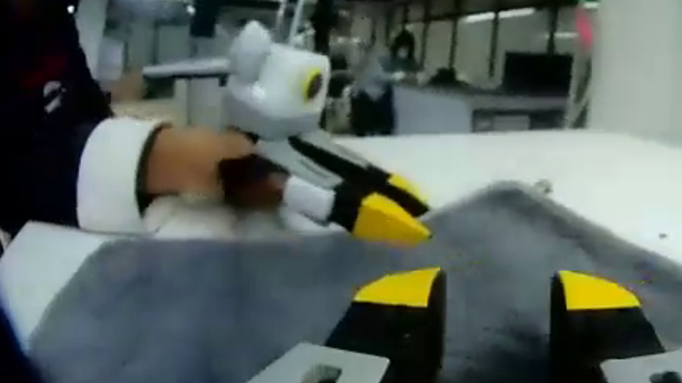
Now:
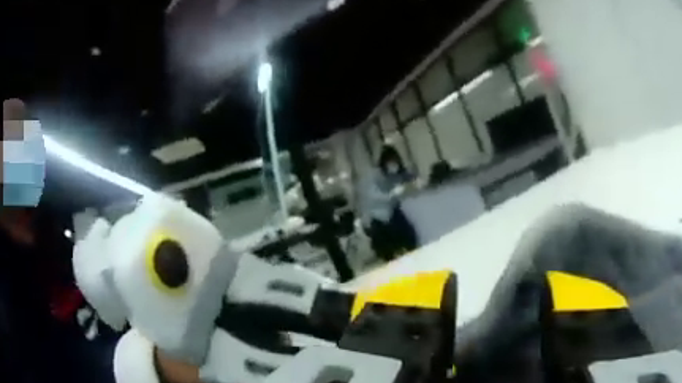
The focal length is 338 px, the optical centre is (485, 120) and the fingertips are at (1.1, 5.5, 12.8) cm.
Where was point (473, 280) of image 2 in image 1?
[435, 190]
